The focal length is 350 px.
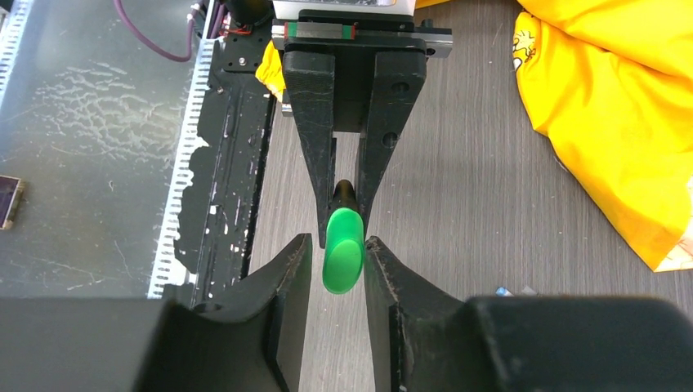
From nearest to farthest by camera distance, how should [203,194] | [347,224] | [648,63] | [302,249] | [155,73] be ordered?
1. [302,249]
2. [347,224]
3. [648,63]
4. [203,194]
5. [155,73]

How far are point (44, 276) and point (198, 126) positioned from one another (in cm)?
30.9

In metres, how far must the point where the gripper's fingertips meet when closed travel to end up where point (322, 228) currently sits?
0.065

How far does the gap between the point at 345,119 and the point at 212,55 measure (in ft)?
1.345

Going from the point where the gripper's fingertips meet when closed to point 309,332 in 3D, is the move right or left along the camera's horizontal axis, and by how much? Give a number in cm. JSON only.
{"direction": "left", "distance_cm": 3.7}

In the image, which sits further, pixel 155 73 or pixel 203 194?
pixel 155 73

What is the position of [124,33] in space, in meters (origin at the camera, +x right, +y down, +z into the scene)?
(-0.352, -0.271, 0.566)

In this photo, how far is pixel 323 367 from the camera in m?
0.423

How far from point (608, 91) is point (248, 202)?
44.4 cm

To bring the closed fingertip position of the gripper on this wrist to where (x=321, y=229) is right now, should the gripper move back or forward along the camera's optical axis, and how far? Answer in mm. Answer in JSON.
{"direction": "forward", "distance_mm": 65}

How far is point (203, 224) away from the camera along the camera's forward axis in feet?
1.575

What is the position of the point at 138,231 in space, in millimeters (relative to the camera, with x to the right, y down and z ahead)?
(-286, 44, 493)

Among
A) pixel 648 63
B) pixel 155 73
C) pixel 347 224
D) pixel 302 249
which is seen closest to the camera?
pixel 302 249

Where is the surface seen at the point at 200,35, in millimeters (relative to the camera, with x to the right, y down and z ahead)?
(-219, -255, 542)

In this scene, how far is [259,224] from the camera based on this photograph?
470 millimetres

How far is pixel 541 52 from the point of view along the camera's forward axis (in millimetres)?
419

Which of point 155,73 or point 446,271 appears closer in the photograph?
point 446,271

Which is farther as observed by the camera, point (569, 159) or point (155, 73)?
point (155, 73)

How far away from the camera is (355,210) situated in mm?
177

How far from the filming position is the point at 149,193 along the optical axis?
0.502 metres

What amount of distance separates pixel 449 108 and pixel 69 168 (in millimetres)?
564

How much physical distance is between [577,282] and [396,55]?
38.2cm

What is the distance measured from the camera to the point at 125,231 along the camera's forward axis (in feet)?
1.629

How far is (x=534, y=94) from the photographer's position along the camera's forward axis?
42.9cm

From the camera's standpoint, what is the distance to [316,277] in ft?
1.462

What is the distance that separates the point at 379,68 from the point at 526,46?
37.2 cm

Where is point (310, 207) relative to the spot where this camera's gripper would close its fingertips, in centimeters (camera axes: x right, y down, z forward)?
(-3.8, -0.8, 31.4)
